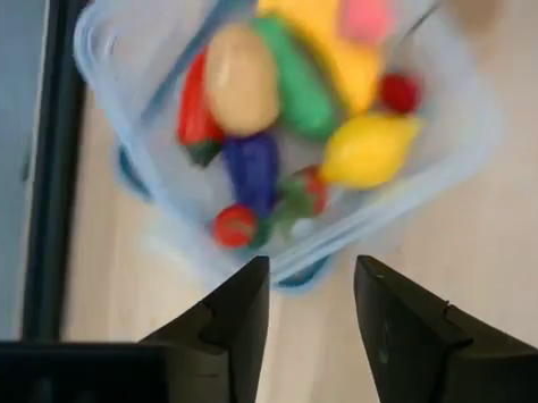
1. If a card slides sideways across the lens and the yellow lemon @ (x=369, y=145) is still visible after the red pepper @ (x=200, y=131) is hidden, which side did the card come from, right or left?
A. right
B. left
B
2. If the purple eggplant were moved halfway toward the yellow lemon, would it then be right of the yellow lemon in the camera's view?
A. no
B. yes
A
